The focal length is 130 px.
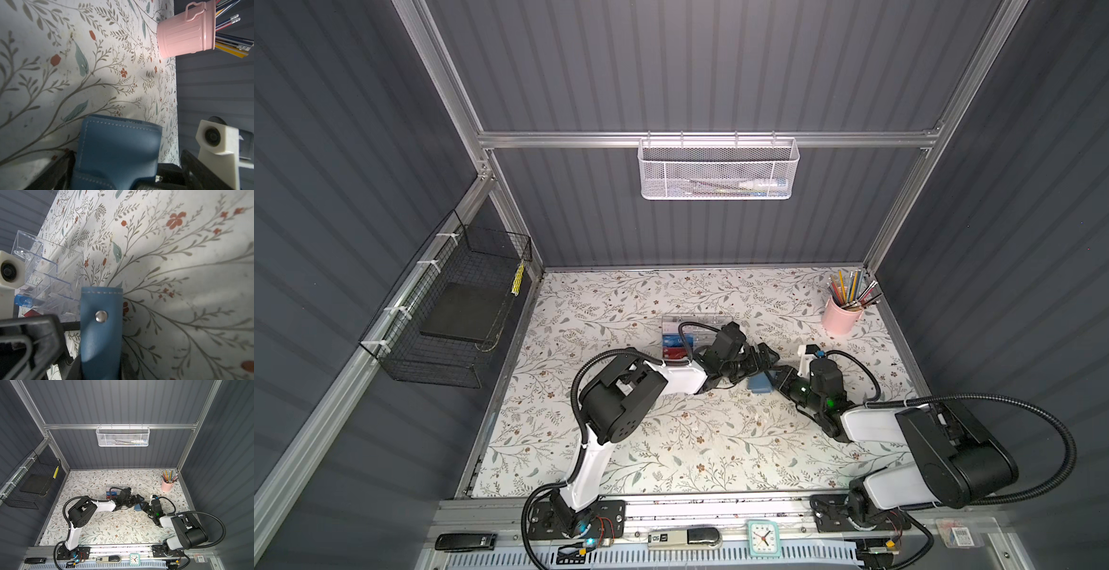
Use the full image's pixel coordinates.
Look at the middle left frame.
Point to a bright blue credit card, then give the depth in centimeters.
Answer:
[22,300], 24.2 centimeters

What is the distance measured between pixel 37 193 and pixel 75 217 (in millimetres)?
302

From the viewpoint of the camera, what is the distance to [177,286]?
0.369 ft

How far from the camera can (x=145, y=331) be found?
12.3cm

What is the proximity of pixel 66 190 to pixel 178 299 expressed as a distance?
0.382m

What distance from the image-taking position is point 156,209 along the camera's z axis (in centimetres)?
13.6

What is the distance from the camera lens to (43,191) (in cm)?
41.0

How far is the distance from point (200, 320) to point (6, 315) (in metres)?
0.178

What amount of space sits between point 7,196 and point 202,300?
62.2cm

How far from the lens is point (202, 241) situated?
10.6 cm

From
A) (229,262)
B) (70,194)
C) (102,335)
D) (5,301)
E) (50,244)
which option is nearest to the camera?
(102,335)

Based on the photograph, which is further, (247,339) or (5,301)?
(5,301)

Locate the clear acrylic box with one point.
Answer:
(47, 270)

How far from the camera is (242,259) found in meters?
0.092

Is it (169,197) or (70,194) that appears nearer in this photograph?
(169,197)

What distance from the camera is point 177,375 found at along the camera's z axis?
0.336ft

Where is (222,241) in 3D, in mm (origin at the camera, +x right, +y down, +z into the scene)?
(60, -26, 99)

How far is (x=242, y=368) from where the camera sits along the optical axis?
0.275 ft

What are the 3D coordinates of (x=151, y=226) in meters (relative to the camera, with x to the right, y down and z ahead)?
(0.022, -0.054, 0.137)
